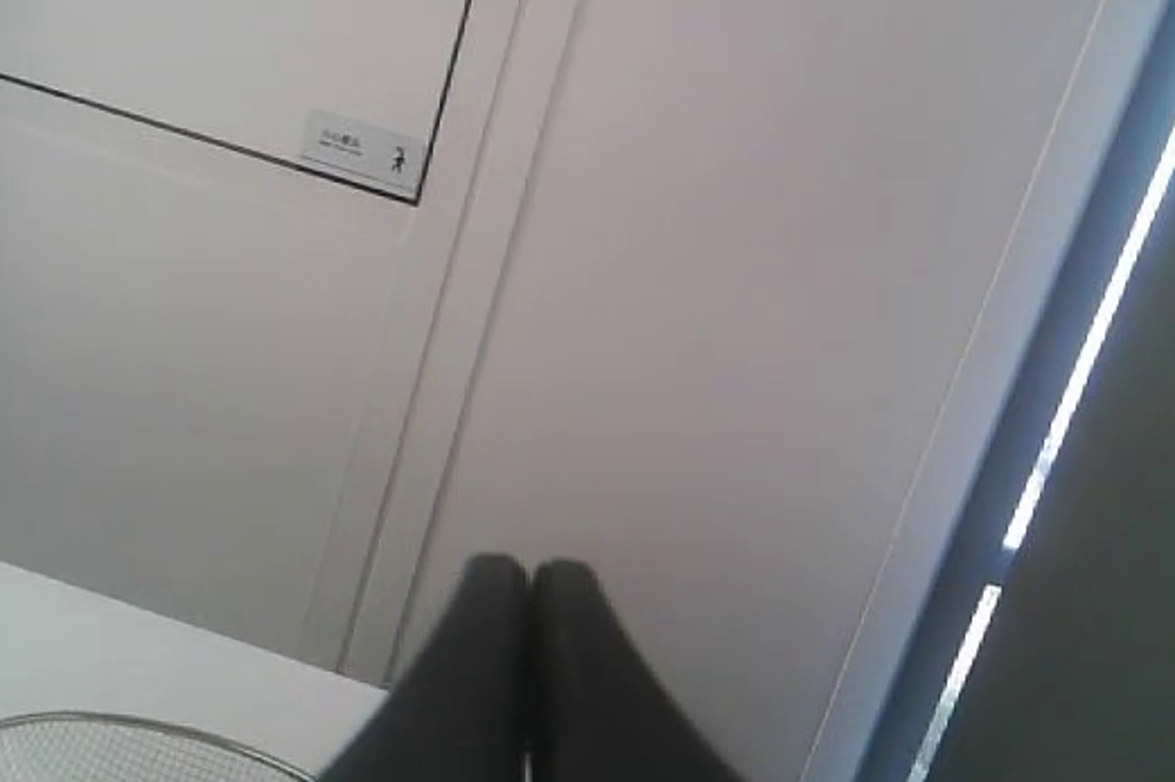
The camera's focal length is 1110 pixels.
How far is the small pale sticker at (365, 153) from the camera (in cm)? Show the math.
Physical span ≈ 14.1 cm
Edge pixels: (304, 135), (421, 171)
Span in pixels = √((421 - 304)² + (171 - 135)²) = 122 px
Distance = focal length × physical span / span in pixels = 1110 × 14.1 / 122 = 128.3 cm
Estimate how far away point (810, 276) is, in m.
1.117
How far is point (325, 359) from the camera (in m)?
1.278
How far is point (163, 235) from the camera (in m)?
1.320
